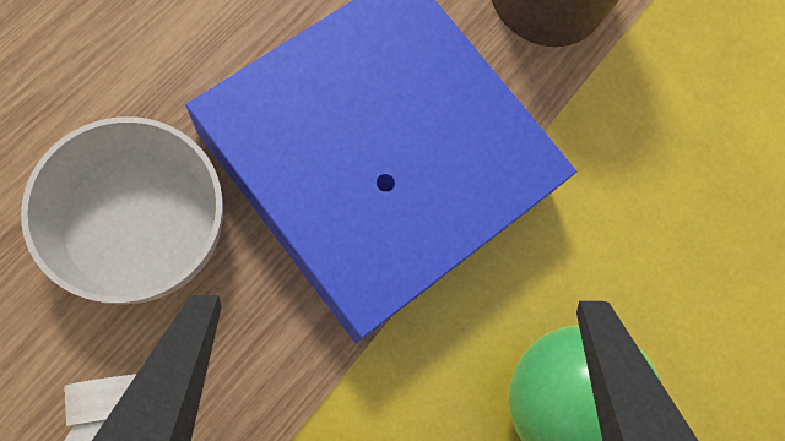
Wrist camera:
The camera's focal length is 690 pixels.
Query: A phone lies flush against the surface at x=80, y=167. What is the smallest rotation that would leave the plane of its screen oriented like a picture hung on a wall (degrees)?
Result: 14 degrees
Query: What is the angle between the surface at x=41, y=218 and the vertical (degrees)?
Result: 8 degrees
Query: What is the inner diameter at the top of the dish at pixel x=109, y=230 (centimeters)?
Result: 7 centimetres
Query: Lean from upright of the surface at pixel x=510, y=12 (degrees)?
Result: 1 degree
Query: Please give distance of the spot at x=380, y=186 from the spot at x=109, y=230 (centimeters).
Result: 11 centimetres
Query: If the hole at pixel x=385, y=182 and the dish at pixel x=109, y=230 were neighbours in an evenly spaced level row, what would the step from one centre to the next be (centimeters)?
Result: 10 centimetres
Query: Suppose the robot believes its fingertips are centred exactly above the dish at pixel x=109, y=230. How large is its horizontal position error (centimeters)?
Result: 10 centimetres
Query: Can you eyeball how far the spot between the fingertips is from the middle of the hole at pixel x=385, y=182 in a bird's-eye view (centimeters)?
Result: 6 centimetres
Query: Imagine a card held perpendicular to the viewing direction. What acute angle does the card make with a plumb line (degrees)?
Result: 74 degrees
